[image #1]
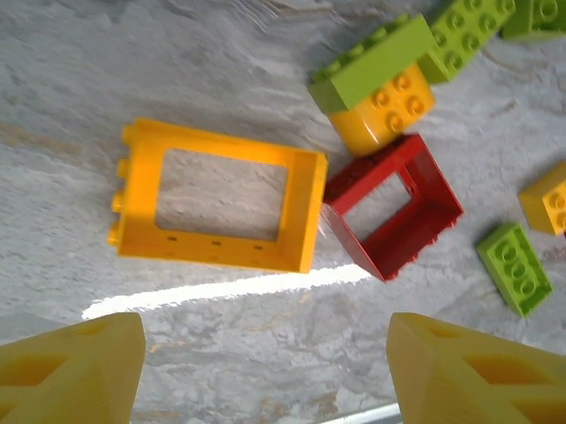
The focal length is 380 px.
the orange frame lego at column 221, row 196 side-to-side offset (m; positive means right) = -0.024
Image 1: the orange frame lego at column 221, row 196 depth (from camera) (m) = 0.216
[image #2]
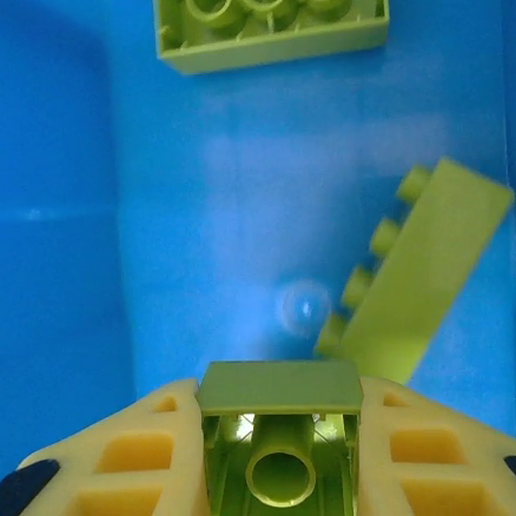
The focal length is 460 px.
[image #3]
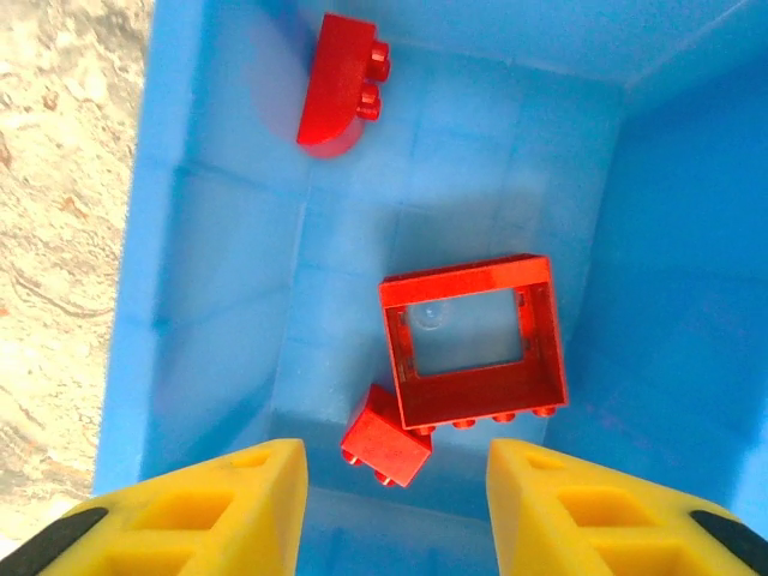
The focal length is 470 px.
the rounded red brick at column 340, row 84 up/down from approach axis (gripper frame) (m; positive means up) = 0.065
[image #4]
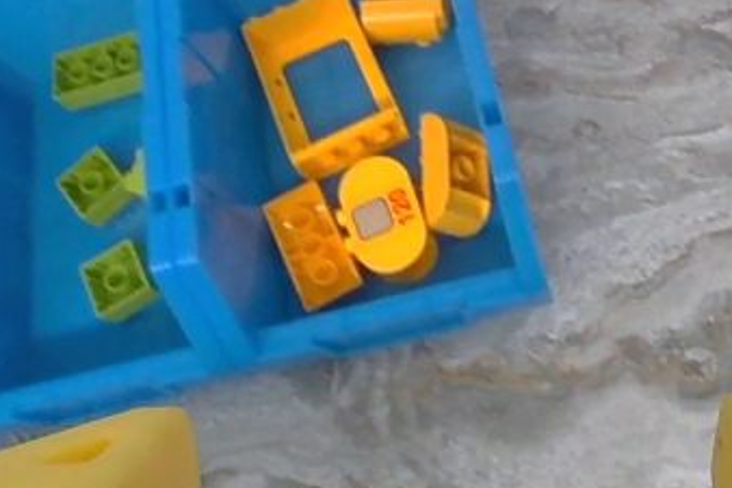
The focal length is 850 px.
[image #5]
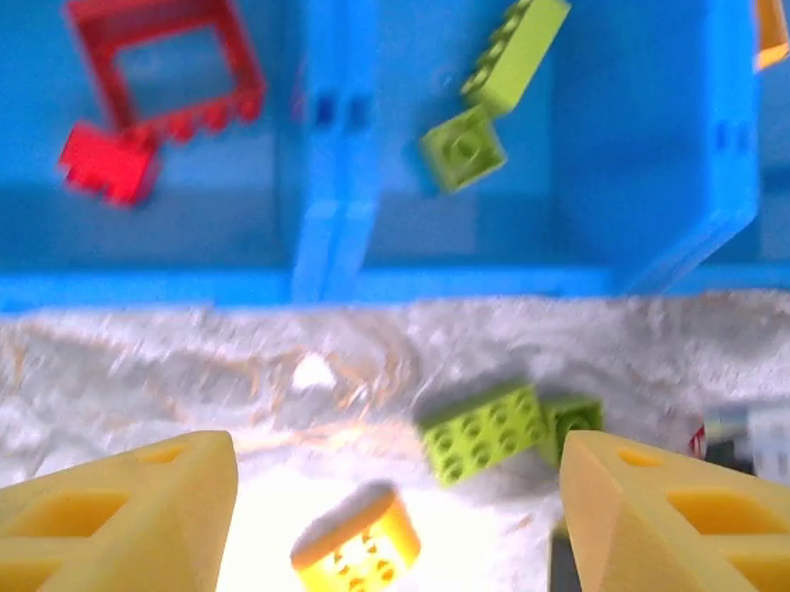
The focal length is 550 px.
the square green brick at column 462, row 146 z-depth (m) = 0.280
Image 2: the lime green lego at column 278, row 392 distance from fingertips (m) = 0.014
